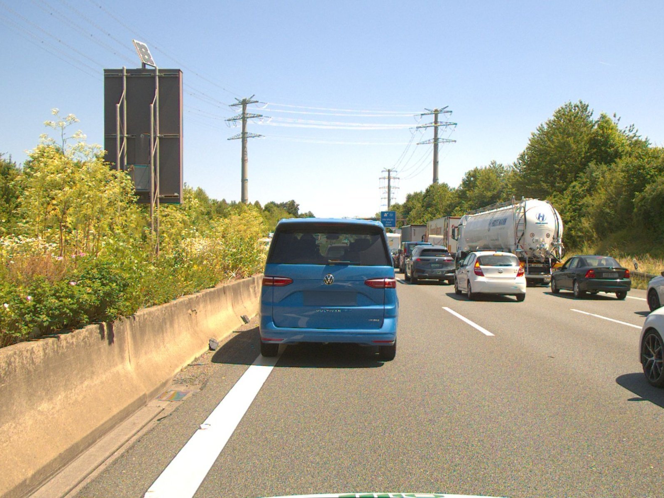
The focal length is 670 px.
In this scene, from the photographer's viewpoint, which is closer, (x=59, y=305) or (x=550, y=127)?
(x=59, y=305)

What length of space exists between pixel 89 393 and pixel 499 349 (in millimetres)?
6498

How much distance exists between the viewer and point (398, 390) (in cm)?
704

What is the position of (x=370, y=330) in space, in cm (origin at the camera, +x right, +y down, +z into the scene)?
(49, 98, 847)

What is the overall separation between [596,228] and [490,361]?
161 feet

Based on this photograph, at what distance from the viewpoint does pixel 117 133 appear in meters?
11.0

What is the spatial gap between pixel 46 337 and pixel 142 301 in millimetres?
1875

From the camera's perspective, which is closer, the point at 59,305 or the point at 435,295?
the point at 59,305

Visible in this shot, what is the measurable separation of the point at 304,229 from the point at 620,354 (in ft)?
16.6

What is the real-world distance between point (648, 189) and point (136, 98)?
38.3 m

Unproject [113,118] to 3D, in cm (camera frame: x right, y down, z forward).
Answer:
(-355, -204, 1104)

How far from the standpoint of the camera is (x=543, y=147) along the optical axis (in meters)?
70.9

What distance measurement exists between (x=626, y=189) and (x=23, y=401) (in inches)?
1954

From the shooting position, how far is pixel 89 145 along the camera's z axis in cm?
655

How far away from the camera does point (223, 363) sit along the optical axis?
8.74 m

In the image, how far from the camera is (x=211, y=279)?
1129cm

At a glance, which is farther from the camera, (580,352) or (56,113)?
(580,352)

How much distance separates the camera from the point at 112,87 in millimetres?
11037

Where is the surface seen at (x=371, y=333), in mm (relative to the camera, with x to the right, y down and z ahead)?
(496, 1018, 8483)

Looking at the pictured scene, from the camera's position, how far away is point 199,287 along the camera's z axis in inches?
399

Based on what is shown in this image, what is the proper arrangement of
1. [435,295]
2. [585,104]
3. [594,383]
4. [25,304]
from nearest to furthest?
[25,304]
[594,383]
[435,295]
[585,104]

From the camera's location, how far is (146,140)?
10976 millimetres

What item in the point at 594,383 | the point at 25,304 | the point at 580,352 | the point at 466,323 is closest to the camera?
the point at 25,304
